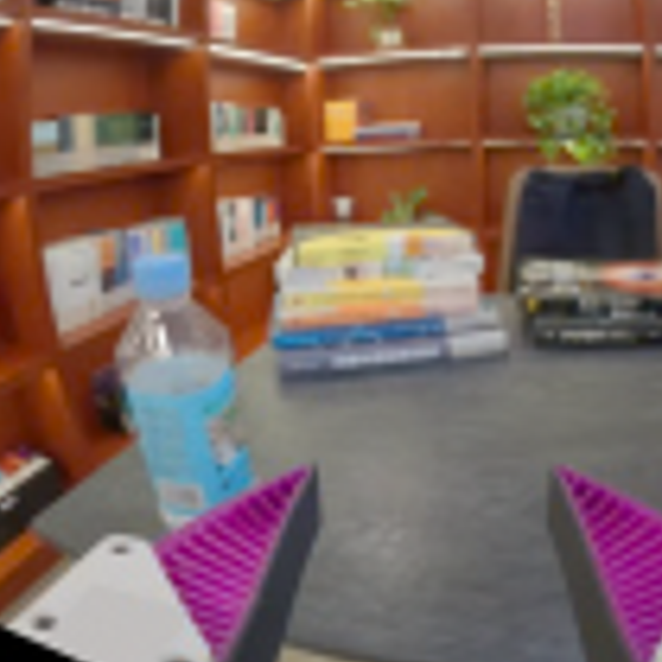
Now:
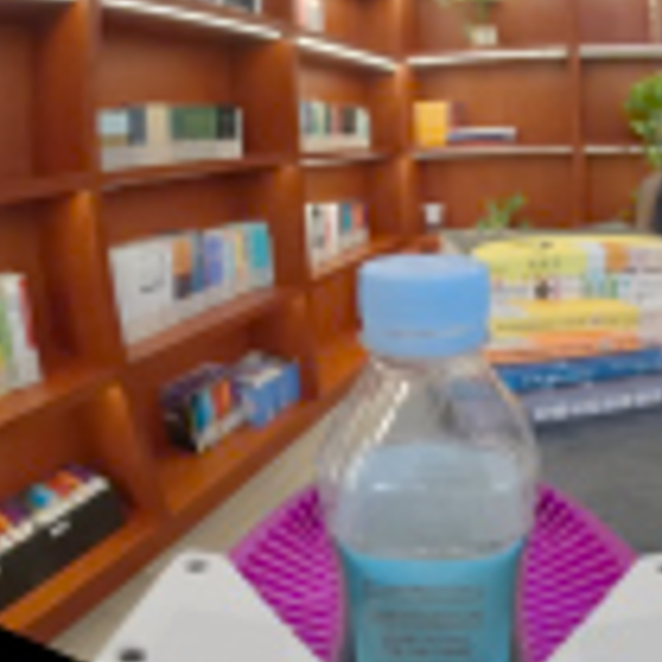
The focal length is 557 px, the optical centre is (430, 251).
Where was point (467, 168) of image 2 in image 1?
[375, 163]
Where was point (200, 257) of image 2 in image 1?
[123, 253]
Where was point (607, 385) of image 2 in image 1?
[393, 342]
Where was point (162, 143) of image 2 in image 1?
[87, 149]
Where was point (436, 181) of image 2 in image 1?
[345, 175]
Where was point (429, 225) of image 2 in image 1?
[339, 218]
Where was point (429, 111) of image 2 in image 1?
[338, 109]
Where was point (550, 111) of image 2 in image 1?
[452, 107]
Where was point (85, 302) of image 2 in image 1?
[23, 297]
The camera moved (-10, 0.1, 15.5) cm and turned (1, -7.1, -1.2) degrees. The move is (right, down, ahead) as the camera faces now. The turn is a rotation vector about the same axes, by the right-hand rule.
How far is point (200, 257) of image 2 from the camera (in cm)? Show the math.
Same point in image 1: (123, 253)
Lens distortion: too large to triangulate
Depth ≈ 157.8 cm
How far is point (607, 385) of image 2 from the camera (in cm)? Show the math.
Same point in image 1: (393, 342)
Lens distortion: too large to triangulate
Depth ≈ 39.1 cm
